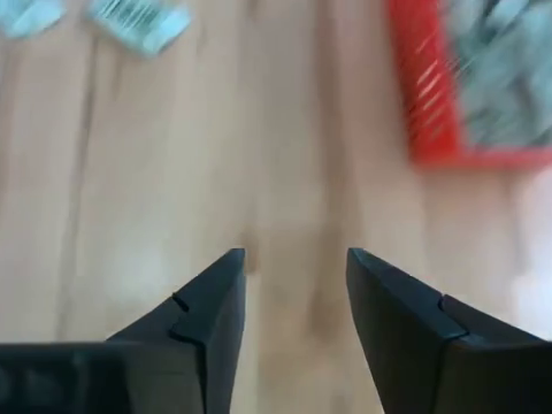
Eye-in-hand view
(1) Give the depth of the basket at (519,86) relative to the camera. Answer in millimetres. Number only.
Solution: 188
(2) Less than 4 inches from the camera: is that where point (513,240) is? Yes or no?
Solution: No
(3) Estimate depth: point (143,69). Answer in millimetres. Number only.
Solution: 191
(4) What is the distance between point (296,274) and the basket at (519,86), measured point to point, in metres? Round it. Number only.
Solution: 0.15
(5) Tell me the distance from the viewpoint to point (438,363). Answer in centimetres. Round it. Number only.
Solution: 6
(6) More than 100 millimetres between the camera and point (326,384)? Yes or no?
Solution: Yes
